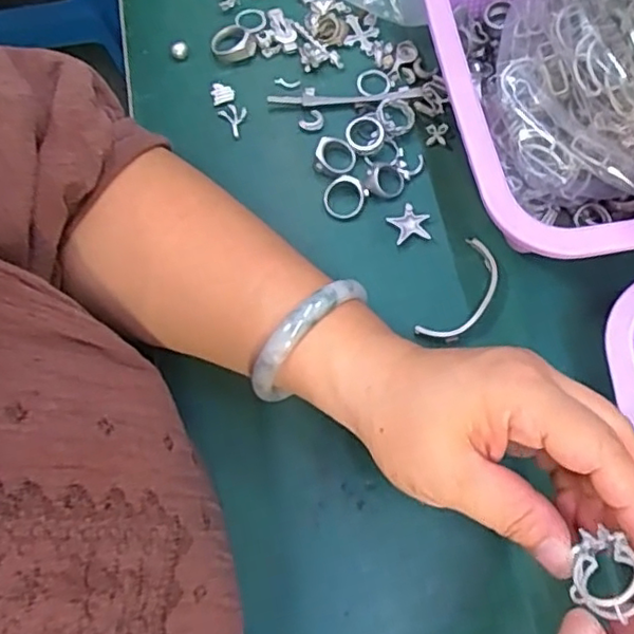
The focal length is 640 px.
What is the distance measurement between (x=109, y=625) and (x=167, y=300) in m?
0.129

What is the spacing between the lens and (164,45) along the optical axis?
0.399m

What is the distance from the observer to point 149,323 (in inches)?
12.23

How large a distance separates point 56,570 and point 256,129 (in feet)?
0.861

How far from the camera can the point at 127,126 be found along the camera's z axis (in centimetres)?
30.8

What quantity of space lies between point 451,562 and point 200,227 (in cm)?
20.1

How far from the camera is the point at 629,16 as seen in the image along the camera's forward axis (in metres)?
0.237

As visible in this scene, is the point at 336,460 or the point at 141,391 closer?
the point at 141,391

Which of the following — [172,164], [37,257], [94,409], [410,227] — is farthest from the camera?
[410,227]

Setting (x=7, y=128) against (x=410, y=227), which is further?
(x=410, y=227)

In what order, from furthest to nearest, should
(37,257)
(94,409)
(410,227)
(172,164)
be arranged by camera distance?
(410,227)
(172,164)
(37,257)
(94,409)

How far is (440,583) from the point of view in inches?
12.52

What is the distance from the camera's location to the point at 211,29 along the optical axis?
0.400 metres

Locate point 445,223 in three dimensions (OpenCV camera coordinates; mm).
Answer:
(77, -57, 368)

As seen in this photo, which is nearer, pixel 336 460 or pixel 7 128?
pixel 7 128

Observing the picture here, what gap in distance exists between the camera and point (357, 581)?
31.8cm

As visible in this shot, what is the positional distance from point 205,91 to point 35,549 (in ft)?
0.921

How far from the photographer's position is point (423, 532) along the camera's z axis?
324 millimetres

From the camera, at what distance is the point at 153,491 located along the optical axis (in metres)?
0.250

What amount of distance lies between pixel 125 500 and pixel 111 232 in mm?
117

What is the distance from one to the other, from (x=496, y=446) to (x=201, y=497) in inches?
4.90

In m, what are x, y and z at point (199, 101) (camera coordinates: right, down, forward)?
(-0.072, -0.136, 0.391)

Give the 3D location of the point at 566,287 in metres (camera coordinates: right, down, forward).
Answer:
(0.144, -0.018, 0.353)
